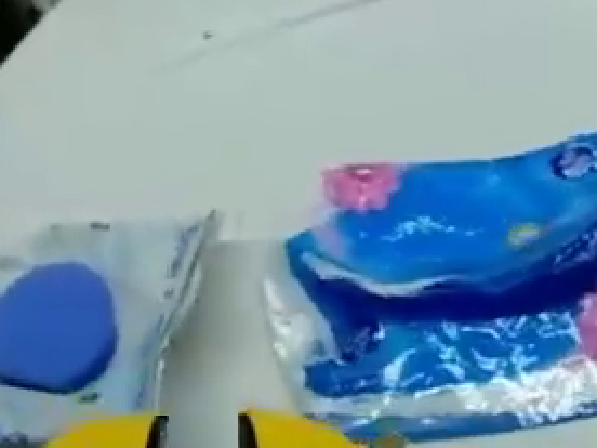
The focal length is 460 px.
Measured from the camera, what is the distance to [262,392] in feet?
0.545

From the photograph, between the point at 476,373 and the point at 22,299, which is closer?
the point at 476,373

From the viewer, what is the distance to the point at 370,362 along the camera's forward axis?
0.149 metres

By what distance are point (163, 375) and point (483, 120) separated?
187 millimetres

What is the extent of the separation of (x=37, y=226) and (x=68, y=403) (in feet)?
0.536

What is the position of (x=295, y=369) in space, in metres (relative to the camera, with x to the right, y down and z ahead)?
(0.000, 0.048, 0.148)

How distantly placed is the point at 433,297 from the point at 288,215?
0.301 ft

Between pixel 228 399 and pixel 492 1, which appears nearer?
pixel 228 399

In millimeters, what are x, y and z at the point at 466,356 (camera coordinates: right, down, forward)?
(57, 43, 141)

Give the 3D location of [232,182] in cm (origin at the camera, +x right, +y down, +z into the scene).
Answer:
(-3.5, -2.2, 24.5)

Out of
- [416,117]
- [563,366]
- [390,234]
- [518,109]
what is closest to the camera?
[563,366]

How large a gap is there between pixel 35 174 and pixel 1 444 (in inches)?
9.58

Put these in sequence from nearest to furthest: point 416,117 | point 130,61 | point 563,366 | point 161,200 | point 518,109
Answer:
point 563,366 → point 518,109 → point 416,117 → point 161,200 → point 130,61

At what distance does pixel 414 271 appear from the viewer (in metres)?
0.149

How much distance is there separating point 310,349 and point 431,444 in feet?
0.176

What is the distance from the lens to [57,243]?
24.3 centimetres

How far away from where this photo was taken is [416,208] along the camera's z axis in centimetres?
17.5

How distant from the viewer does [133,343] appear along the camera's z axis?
184mm

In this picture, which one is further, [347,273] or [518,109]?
[518,109]

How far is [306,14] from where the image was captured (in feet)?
1.099

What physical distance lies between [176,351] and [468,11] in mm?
262

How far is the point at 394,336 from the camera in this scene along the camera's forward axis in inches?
5.96

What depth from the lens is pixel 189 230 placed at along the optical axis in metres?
0.213
